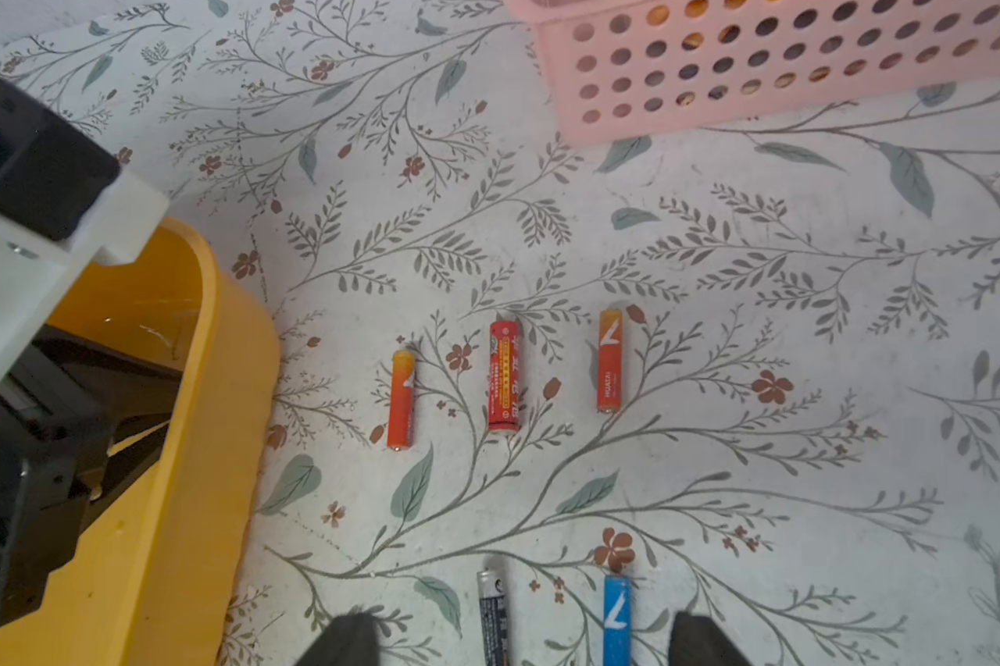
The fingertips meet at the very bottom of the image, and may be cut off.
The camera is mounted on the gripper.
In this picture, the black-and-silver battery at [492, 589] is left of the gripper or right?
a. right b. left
b
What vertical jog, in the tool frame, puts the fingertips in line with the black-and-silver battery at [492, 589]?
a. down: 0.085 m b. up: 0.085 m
a
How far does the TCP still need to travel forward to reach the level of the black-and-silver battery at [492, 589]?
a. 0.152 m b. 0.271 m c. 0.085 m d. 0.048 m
c
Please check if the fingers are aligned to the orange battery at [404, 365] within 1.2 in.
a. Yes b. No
b
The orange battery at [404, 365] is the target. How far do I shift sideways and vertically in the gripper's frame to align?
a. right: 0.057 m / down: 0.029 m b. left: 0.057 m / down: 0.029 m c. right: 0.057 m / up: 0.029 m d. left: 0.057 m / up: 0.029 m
b
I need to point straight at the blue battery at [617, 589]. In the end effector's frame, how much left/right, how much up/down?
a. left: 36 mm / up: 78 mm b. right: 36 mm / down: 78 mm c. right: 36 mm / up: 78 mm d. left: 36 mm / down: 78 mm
b
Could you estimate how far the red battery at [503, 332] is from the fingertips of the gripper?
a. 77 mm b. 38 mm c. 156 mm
c
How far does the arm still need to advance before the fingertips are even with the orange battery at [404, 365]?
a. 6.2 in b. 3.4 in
a
